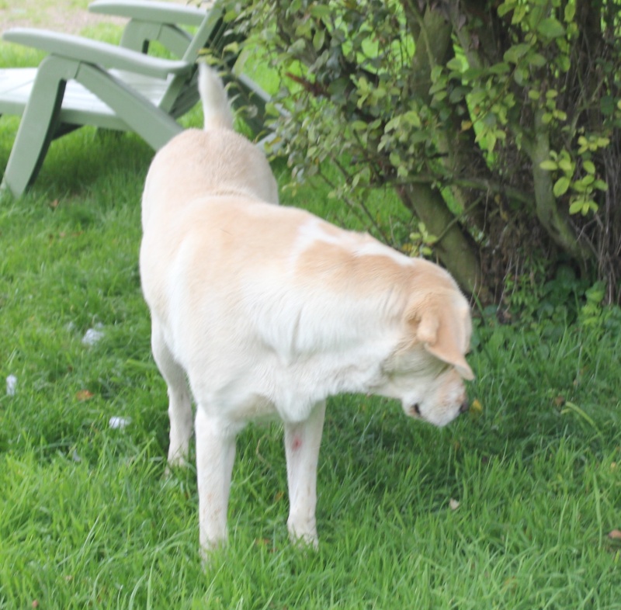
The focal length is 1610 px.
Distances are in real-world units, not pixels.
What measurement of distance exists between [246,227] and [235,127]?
7.46m

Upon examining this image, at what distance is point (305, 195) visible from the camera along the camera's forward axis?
32.9 feet

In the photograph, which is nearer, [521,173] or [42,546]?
[42,546]

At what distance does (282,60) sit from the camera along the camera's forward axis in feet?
20.2

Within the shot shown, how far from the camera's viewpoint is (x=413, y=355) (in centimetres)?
416

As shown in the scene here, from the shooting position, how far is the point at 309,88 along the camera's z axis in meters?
6.67

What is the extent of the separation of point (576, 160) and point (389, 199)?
3.25 m

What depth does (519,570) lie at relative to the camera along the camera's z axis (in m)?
4.67

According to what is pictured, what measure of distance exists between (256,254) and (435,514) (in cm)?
128

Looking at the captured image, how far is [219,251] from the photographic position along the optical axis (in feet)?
14.9

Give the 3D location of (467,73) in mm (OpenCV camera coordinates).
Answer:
(534, -788, 5480)

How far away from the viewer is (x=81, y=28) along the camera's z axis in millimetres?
18516

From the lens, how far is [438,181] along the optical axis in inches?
274

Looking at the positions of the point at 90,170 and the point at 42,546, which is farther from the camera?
the point at 90,170

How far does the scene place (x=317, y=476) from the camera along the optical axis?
566 cm

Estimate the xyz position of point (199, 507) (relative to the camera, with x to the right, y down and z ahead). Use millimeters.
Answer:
(-350, 635, 5066)

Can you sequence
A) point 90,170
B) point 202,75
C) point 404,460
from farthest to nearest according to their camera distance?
point 90,170, point 202,75, point 404,460

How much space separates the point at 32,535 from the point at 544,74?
2.55 meters

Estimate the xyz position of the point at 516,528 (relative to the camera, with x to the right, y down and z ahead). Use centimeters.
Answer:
(64, 69, 500)

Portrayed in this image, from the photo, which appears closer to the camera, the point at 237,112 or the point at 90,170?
the point at 237,112

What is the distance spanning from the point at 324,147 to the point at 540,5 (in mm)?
1861

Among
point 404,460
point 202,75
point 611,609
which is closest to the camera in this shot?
point 611,609

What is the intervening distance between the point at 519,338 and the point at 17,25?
1277 cm
